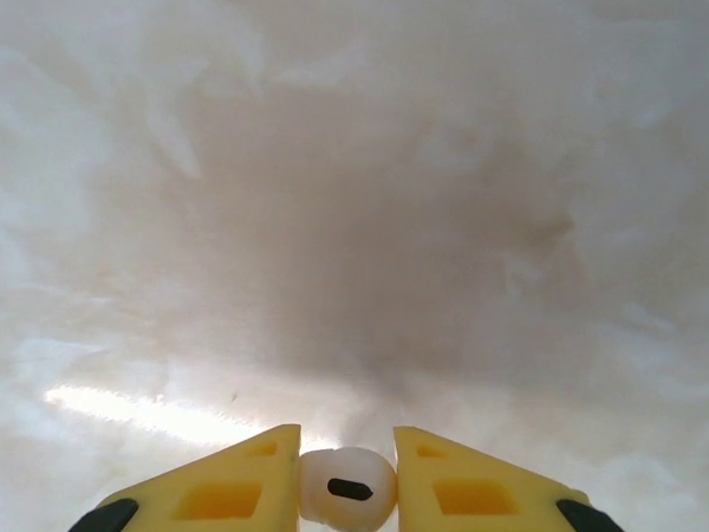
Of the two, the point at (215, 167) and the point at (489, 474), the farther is the point at (215, 167).
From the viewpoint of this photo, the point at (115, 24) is 10.1 cm away.
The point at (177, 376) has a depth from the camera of 11.5 cm.
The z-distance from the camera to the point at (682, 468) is 11.7 cm.
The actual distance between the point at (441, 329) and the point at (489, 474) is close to 4.5 cm.
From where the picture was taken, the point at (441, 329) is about 11.2 cm away.
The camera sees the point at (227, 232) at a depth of 10.9 cm.
